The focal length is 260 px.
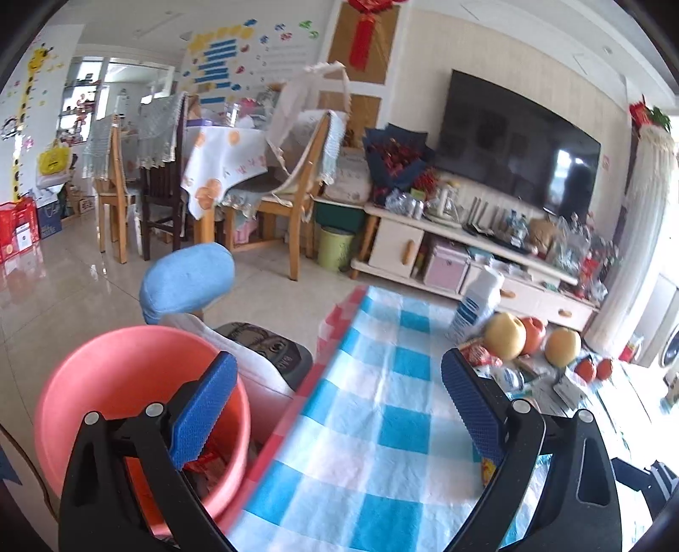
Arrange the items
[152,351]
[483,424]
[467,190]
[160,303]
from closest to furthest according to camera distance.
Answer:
[483,424]
[152,351]
[160,303]
[467,190]

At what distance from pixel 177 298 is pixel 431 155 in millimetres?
1454

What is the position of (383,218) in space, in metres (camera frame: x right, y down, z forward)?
(0.227, -0.335, 1.360)

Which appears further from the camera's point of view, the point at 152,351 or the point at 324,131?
the point at 324,131

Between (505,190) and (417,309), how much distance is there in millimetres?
1387

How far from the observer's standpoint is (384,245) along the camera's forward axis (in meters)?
1.42

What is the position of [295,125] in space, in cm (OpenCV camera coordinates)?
(-25.4, -86.5, 125.5)

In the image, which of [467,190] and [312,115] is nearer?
[312,115]

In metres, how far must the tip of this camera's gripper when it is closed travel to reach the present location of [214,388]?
0.07

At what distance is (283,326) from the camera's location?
3.523 ft

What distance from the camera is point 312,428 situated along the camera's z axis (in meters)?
0.22

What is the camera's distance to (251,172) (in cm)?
114.3

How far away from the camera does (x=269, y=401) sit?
0.820 feet

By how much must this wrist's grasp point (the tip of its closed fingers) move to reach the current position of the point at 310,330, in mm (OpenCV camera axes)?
(-131, 173, 962)

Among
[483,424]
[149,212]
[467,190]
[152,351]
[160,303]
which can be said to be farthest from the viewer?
[467,190]

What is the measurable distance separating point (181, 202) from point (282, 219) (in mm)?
850

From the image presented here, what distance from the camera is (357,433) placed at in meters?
0.23

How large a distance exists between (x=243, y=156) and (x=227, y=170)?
0.10 metres

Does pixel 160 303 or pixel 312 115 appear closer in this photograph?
pixel 160 303

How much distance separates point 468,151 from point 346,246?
967 mm

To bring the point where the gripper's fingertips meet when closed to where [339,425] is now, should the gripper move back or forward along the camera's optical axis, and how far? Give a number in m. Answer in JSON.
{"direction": "forward", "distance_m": 0.103}

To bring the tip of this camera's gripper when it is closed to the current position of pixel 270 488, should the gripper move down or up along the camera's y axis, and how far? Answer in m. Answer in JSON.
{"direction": "down", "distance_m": 0.132}

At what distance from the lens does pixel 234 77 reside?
1.49 meters

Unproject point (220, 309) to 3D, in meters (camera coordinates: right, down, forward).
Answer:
(-0.541, 0.129, 1.084)

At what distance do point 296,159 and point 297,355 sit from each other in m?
1.02

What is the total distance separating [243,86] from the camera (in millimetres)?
1505

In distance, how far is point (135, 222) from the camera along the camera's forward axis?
120.1 centimetres
